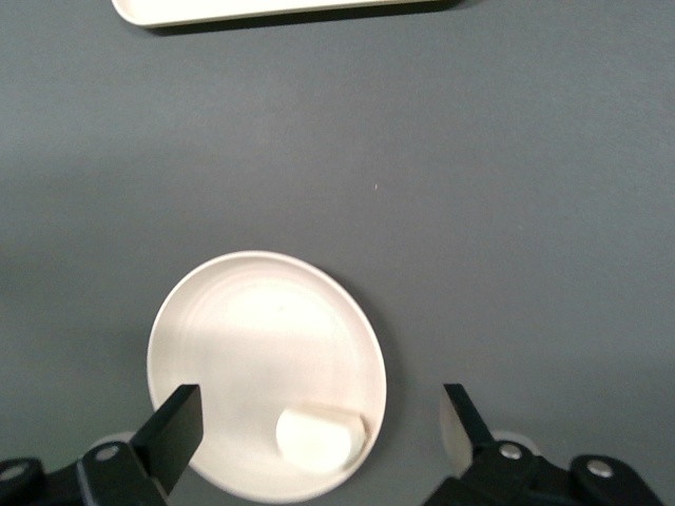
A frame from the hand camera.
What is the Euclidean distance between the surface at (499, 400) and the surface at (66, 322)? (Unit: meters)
Straight line: 0.385 meters.

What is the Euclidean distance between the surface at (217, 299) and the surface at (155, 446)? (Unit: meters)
Straight line: 0.225 meters.

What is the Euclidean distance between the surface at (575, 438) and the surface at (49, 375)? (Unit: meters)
Straight line: 0.460 meters.

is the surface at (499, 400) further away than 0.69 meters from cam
No

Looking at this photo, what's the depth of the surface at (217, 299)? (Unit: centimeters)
Looks like 33.6 centimeters.

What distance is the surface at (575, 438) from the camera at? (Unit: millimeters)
The surface at (575, 438) sits about 295 millimeters away.

